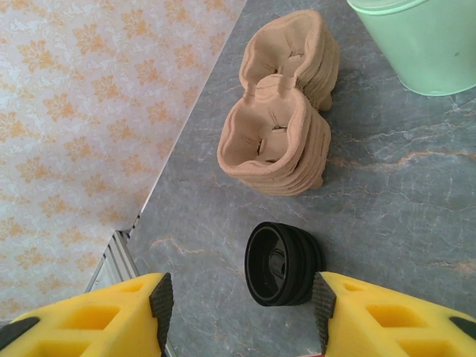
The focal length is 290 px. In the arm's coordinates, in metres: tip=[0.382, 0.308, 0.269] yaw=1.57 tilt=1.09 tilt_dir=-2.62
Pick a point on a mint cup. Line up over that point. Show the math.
Mint cup: at (424, 41)
Where the gripper would land: (433, 296)
Offset right in the picture ≈ 0.060 m (measured parallel to the ground, though from here the point appears left of the landing spot)
Offset up in the picture ≈ 0.187 m
Picture right, in the arm's axes = (cos(yaw), sin(yaw)) = (cos(1.57), sin(1.57)) = (0.001, 1.000)
Picture up, in the arm's axes = (-sin(yaw), cos(yaw)) = (-1.000, 0.001)
Move = offset right · picture right + offset up · picture up = 0.060 · (0.001, 1.000) + 0.187 · (-1.000, 0.001) = (-0.187, 0.060) m
Goal = tip + move = (0.382, 0.308) + (-0.187, 0.060) = (0.195, 0.368) m
Distance to move = √((-0.187)² + 0.060²) = 0.196 m
Already lined up (within 0.02 m)? 0.196 ≥ 0.02, so no
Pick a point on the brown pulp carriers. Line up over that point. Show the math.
Brown pulp carriers: at (279, 137)
Where the gripper would land: (433, 296)
Offset right in the picture ≈ -0.102 m
Offset up in the picture ≈ 0.175 m
Picture right, in the arm's axes = (cos(yaw), sin(yaw)) = (cos(1.57), sin(1.57)) = (0.001, 1.000)
Picture up, in the arm's axes = (-sin(yaw), cos(yaw)) = (-1.000, 0.001)
Move = offset right · picture right + offset up · picture up = -0.102 · (0.001, 1.000) + 0.175 · (-1.000, 0.001) = (-0.175, -0.102) m
Goal = tip + move = (0.382, 0.308) + (-0.175, -0.102) = (0.207, 0.206) m
Distance to move = √((-0.175)² + (-0.102)²) = 0.203 m
Already lined up (within 0.02 m)? 0.203 ≥ 0.02, so no
